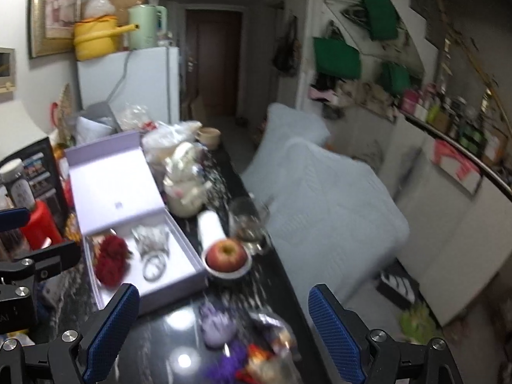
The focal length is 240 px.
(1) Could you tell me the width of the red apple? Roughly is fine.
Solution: 0.08m
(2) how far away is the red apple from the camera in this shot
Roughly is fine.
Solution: 0.45m
